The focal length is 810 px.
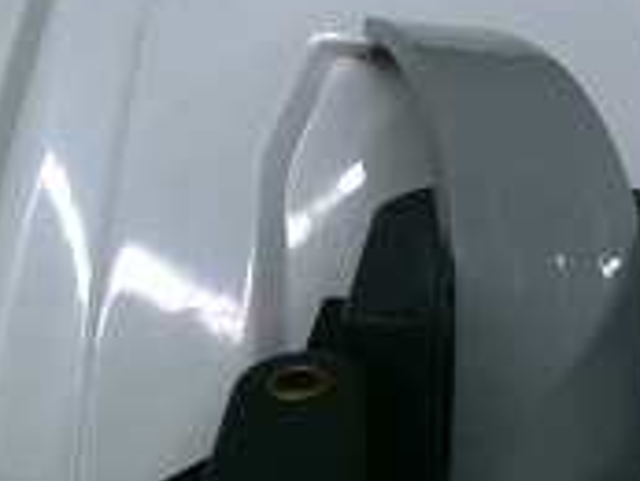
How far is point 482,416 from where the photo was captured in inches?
3.33

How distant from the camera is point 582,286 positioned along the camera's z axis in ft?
0.288

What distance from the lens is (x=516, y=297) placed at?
0.288 ft

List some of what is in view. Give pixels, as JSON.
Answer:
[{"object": "glossy lid", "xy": [109, 234]}]

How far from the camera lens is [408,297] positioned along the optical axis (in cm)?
8.1

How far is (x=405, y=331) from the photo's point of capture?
76mm

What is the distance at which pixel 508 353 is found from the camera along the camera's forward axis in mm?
86
